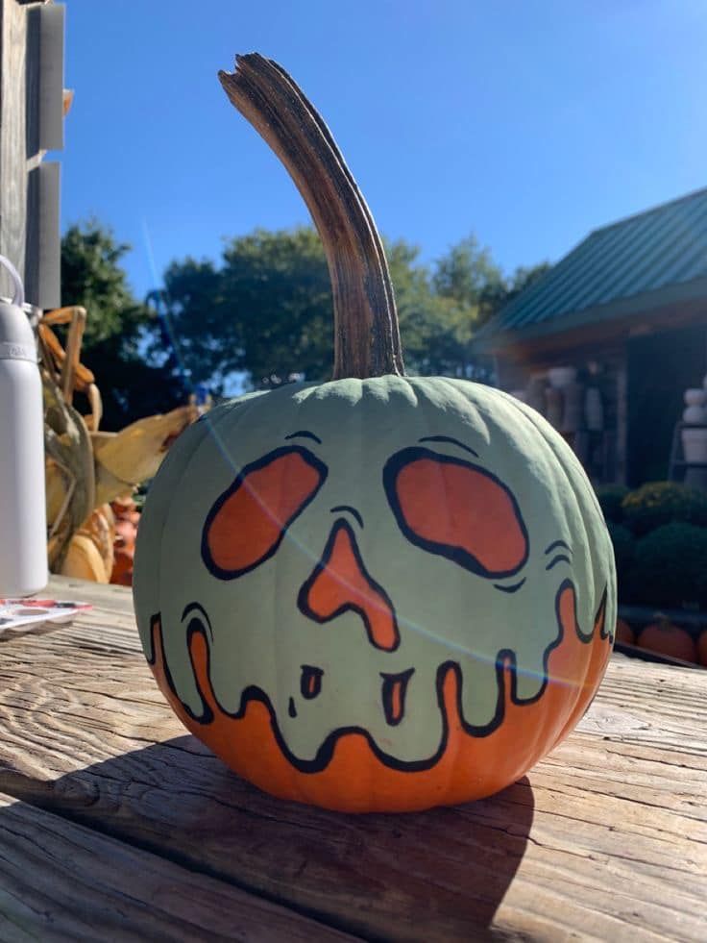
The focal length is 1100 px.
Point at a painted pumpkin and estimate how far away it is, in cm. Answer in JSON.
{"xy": [371, 563], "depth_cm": 49.7}
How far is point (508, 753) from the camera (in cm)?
52.1
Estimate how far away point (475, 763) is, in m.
0.52
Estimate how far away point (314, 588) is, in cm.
50.1
